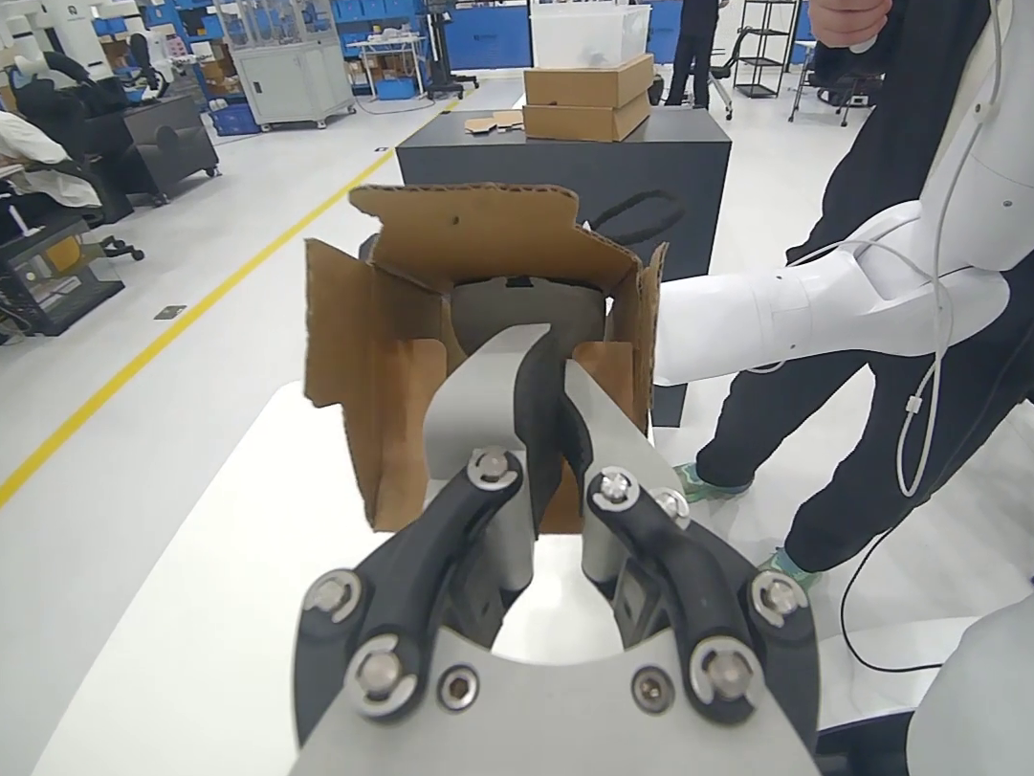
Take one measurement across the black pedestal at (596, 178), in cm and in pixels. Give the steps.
Actual size ≈ 71.6 cm
Edge pixels: (402, 144), (720, 201)
Size in the image = √((720 − 402)² + (201 − 144)²) = 323 px
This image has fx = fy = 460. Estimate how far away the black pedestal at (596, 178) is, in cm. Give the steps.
Depth = focal length × actual size ÷ size in the image = 460 × 71.6 ÷ 323 = 102.0 cm
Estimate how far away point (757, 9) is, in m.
4.701
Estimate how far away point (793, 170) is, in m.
3.325
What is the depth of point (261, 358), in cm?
185.2
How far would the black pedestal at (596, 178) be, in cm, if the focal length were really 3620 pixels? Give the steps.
Depth = focal length × actual size ÷ size in the image = 3620 × 71.6 ÷ 323 = 802.5 cm
